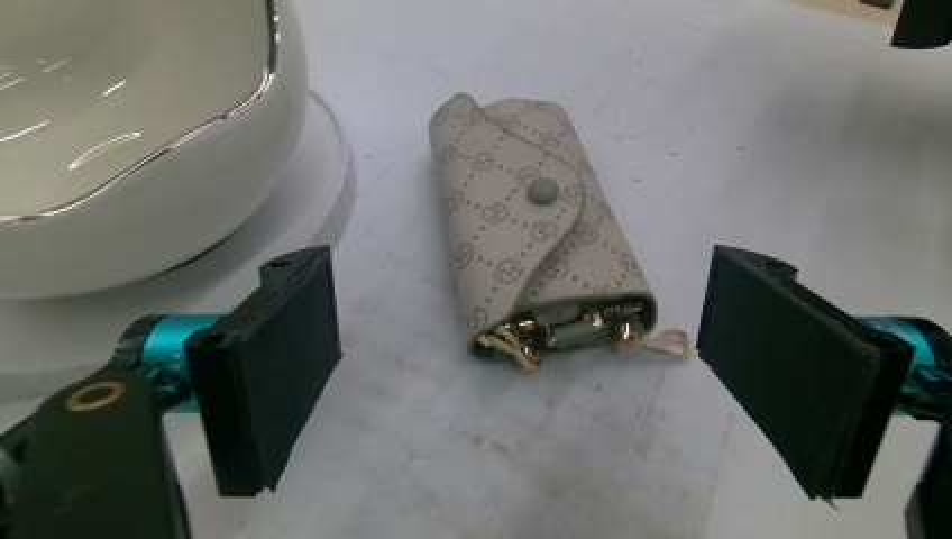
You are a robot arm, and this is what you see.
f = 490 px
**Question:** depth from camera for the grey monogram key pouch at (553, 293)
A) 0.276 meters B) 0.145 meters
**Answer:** B)

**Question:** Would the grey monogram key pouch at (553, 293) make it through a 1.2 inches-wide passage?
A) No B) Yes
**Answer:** A)

